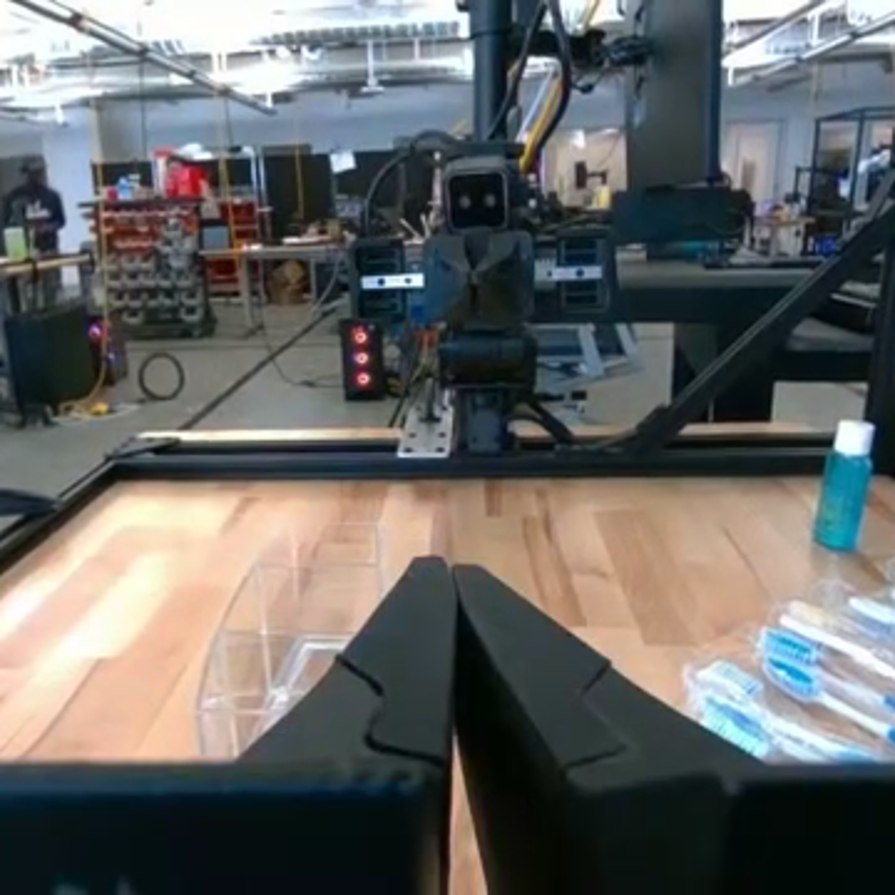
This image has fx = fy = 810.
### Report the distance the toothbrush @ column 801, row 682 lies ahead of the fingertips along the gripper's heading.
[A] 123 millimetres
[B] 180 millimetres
[B]

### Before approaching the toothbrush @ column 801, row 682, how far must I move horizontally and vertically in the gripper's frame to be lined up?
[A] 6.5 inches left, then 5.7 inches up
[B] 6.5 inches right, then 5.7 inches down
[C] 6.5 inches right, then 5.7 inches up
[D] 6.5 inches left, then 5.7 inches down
[B]

